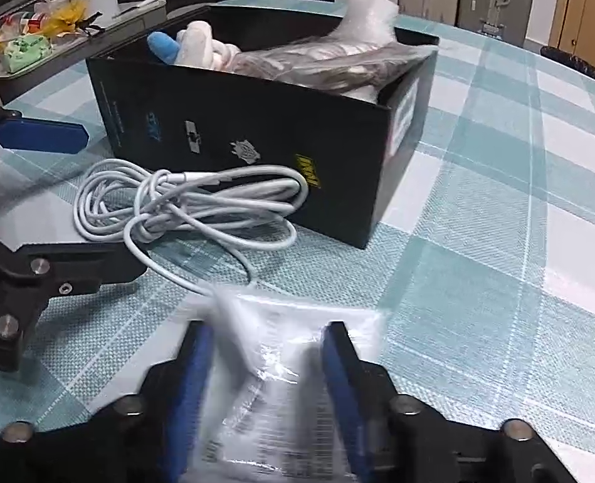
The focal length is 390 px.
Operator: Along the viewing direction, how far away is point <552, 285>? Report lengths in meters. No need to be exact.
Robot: 0.17 m
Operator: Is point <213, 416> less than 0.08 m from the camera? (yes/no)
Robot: no
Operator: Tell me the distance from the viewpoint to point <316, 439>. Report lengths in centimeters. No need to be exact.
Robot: 11 cm
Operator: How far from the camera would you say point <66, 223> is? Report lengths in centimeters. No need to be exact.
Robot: 20 cm
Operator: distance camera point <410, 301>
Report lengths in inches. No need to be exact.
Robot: 7 in
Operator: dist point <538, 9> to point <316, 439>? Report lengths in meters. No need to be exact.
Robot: 2.56 m
